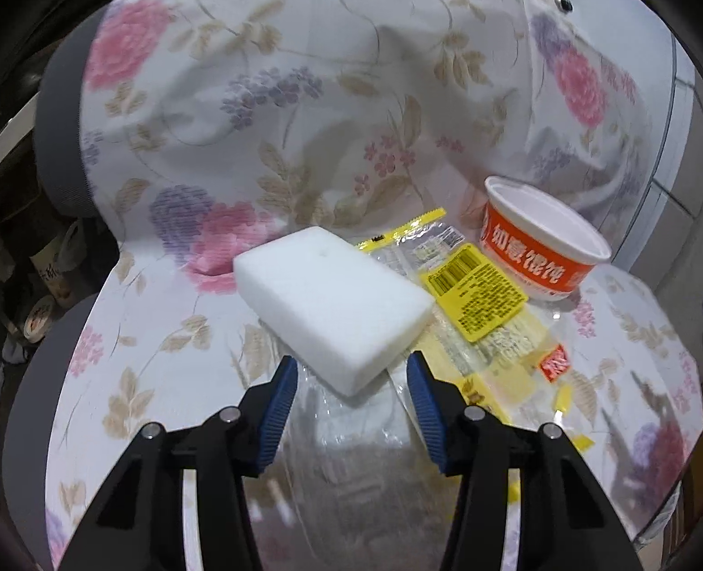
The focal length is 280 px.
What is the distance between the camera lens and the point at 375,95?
0.177 meters

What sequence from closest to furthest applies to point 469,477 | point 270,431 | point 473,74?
1. point 469,477
2. point 270,431
3. point 473,74

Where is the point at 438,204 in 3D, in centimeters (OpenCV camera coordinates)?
(8.9, -8.4, 26.6)

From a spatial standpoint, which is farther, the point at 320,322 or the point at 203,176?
the point at 203,176

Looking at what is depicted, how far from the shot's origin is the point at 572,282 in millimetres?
185

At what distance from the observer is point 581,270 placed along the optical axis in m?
0.173

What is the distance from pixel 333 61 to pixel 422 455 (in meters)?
0.264

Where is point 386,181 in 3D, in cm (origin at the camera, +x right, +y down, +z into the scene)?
(3.1, -9.4, 23.3)

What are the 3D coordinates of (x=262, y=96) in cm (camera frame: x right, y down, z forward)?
(-6.6, -14.2, 16.3)

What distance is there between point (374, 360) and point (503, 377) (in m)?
0.072

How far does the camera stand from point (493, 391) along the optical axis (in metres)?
0.120

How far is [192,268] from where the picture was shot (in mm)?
243

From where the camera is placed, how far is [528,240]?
0.604 ft

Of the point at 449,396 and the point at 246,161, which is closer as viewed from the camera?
the point at 449,396

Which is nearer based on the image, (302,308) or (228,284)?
(302,308)

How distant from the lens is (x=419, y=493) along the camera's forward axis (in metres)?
0.108

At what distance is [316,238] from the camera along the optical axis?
0.581 feet

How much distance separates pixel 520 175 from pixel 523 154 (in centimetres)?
2.6

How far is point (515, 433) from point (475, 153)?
0.249 meters

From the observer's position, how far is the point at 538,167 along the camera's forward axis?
0.780 feet

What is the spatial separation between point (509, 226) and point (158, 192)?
1.010 feet

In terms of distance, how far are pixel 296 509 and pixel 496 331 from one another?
0.148 m

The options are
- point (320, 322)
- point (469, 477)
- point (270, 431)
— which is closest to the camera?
point (469, 477)
